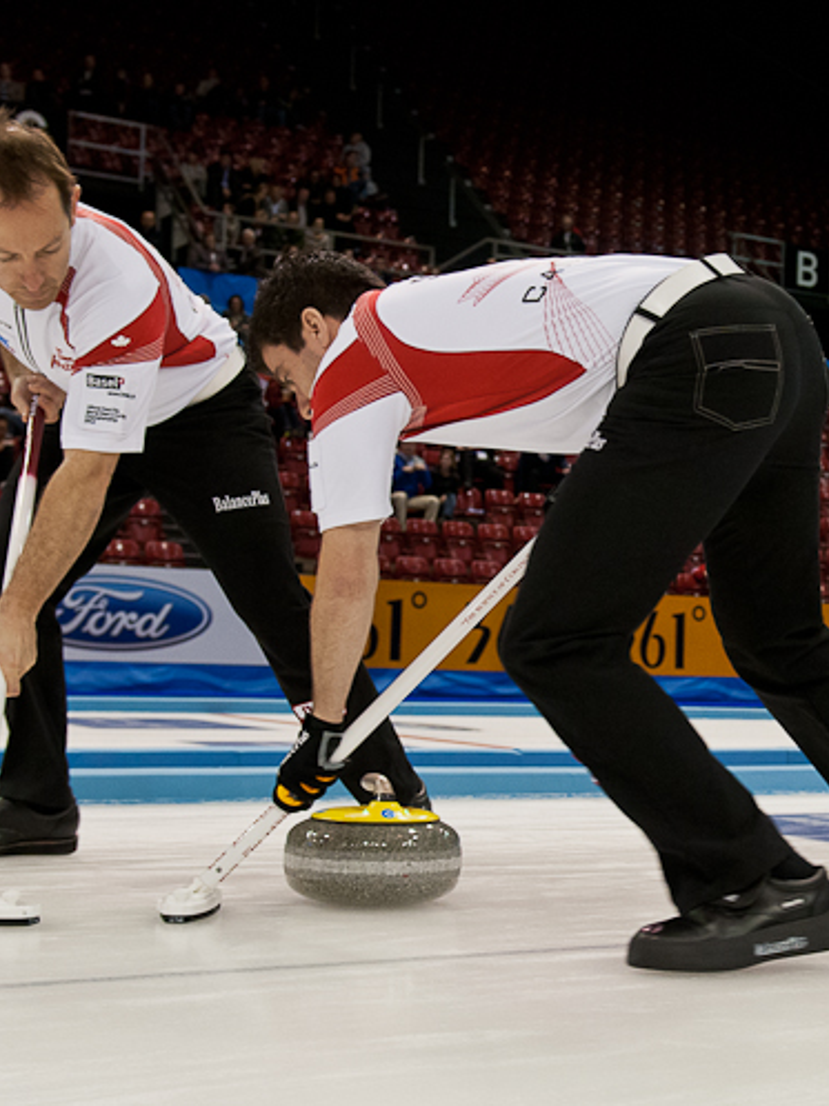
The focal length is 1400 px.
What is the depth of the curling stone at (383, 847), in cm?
241.2
